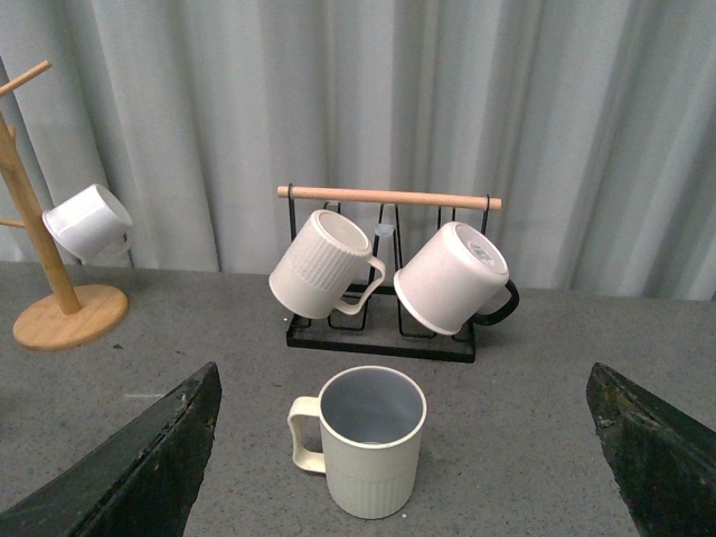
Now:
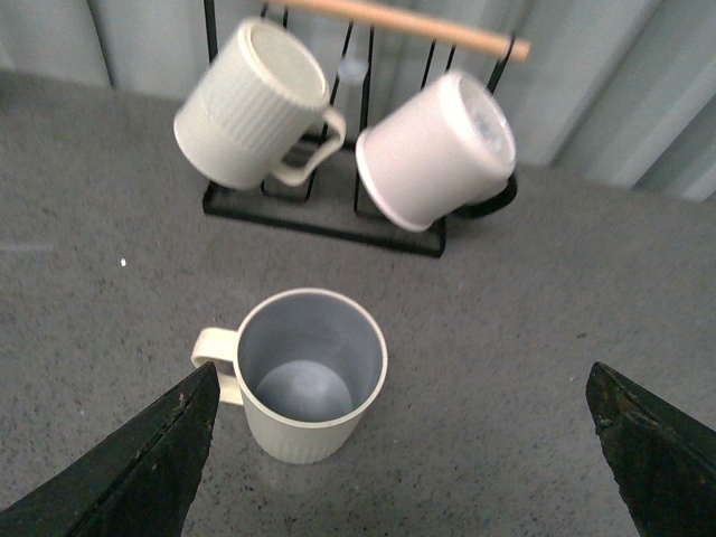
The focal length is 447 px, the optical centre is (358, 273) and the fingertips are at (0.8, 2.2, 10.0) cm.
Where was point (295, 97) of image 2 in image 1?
[349, 250]
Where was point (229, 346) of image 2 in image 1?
[314, 406]
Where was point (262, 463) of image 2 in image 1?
[341, 520]
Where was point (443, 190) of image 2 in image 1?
[459, 299]
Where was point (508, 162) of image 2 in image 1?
[503, 272]
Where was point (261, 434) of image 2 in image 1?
[336, 479]
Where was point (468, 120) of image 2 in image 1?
[466, 248]
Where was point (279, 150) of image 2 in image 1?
[340, 288]
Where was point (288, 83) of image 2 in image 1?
[343, 242]
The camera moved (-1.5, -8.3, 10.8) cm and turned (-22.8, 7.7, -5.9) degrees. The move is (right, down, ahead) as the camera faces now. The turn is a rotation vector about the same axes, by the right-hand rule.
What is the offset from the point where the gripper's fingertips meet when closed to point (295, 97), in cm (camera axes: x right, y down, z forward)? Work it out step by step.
Match in image 1: (349, 250)
Lens distortion: small
With the camera's turn undone = (349, 250) rotated by (22.8, -7.7, 5.9) degrees = (296, 52)
Disparity in y = 52 − 97 = -45 px
Pixels from centre = 52 − 273 = -221 px
Depth = (focal length × move down − pixels from centre × move ahead) ÷ disparity = (447 × (-8.3) − (-221) × 10.8) ÷ (-45) = (-3710.1 − (-2386.8)) ÷ (-45) = -1323.3 ÷ (-45) = 29.4 cm
Right of the camera = (x − centre x) × depth ÷ focal length = (295 − 358) × 29.4 ÷ 447 = -4.1 cm
Down from the camera = (y − centre y) × depth ÷ focal length = (97 − 273) × 29.4 ÷ 447 = -11.6 cm
Offset = (right, down, depth) − fingertips = (-4.1, -11.6, 29.4) − (0.8, 2.2, 10.0) = (-4.9, -13.8, 19.4) cm
If I closed now, would that point be between the fingertips? no
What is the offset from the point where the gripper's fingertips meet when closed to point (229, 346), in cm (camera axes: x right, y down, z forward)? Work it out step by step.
Match in image 1: (314, 406)
Lens distortion: small
With the camera's turn undone = (314, 406) rotated by (22.8, -7.7, 5.9) degrees = (250, 217)
Disparity in y = 217 − 346 = -129 px
Pixels from centre = 217 − 273 = -56 px
Depth = (focal length × move down − pixels from centre × move ahead) ÷ disparity = (447 × (-8.3) − (-56) × 10.8) ÷ (-129) = (-3710.1 − (-604.8)) ÷ (-129) = -3105.3 ÷ (-129) = 24.1 cm
Right of the camera = (x − centre x) × depth ÷ focal length = (229 − 358) × 24.1 ÷ 447 = -7.0 cm
Down from the camera = (y − centre y) × depth ÷ focal length = (346 − 273) × 24.1 ÷ 447 = 3.9 cm
Offset = (right, down, depth) − fingertips = (-7.0, 3.9, 24.1) − (0.8, 2.2, 10.0) = (-7.8, 1.7, 14.1) cm
If I closed now, would that point be between the fingertips? no
